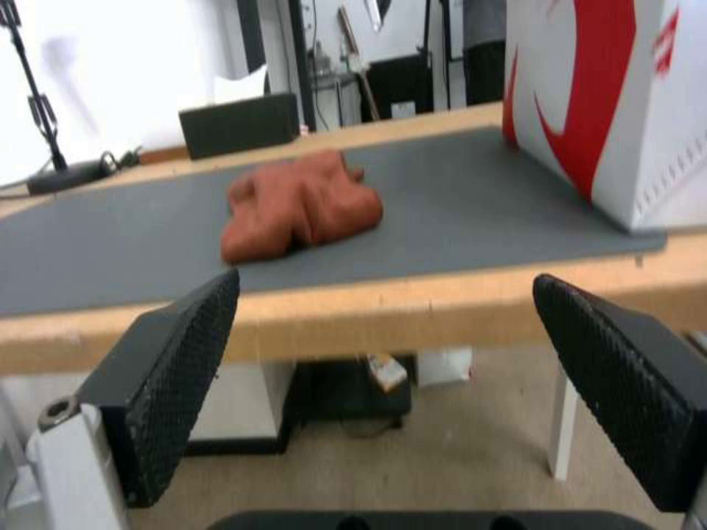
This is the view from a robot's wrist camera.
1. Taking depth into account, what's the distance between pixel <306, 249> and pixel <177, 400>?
My estimate is 7.5 inches.
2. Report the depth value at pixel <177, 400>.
About 3.5 inches from the camera.
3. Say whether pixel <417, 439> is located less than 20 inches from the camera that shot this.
no
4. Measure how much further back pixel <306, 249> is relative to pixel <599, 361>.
My estimate is 7.1 inches.
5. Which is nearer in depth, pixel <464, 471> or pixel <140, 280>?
Pixel <140, 280> is closer.
